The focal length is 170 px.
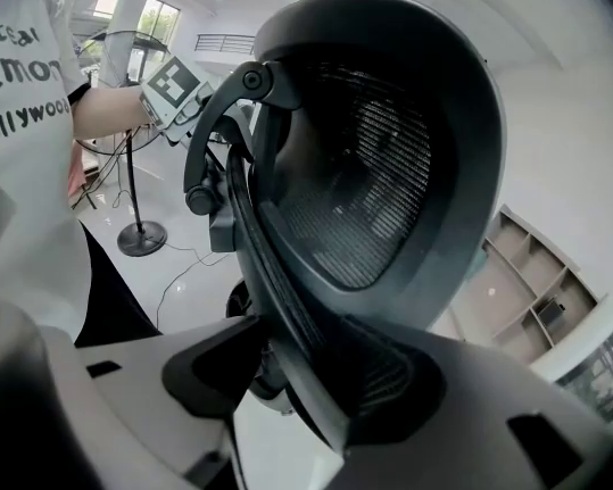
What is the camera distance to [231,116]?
203mm

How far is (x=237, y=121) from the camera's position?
0.214 m

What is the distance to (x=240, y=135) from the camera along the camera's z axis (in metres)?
0.235

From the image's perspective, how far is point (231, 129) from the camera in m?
0.223
